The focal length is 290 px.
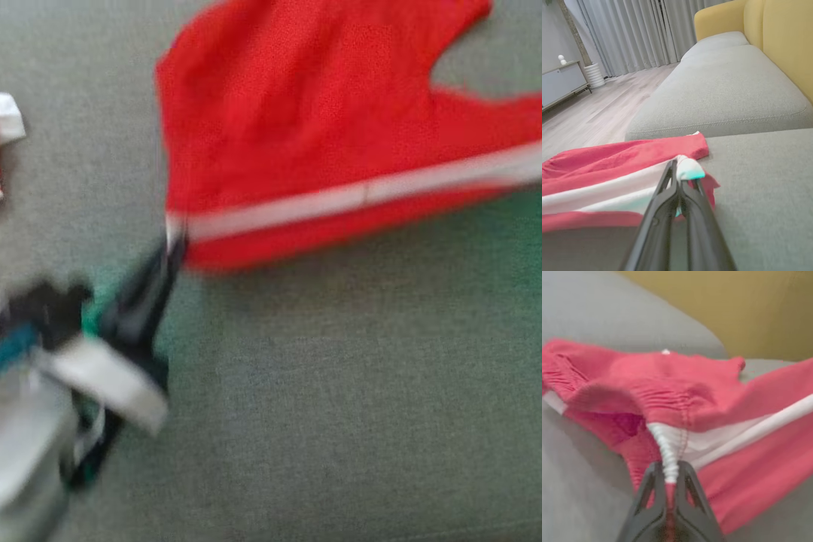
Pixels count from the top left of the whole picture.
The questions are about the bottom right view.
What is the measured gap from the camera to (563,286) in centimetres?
62.8

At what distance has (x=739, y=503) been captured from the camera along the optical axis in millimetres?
133

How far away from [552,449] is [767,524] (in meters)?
0.143

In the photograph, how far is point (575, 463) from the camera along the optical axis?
17.5 centimetres

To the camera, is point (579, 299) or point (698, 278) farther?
point (698, 278)

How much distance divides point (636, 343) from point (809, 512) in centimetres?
42.7

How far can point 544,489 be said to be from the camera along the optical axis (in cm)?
15.1

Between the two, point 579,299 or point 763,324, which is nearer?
point 579,299

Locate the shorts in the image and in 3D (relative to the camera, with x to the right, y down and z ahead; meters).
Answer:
[764, 458], at (0.044, 0.026, 0.147)

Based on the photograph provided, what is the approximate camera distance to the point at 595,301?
1.983ft

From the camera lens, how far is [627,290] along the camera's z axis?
787 millimetres

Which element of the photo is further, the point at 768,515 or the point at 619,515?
the point at 768,515

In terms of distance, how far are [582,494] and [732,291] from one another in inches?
27.84

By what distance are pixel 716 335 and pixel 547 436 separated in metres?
0.666

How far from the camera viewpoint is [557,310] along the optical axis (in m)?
0.511

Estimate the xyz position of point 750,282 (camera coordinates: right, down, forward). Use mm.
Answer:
(166, -282, 718)

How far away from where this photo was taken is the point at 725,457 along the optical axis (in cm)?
13.4

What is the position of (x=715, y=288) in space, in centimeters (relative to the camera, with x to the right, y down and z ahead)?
(9.6, -29.9, 79.6)
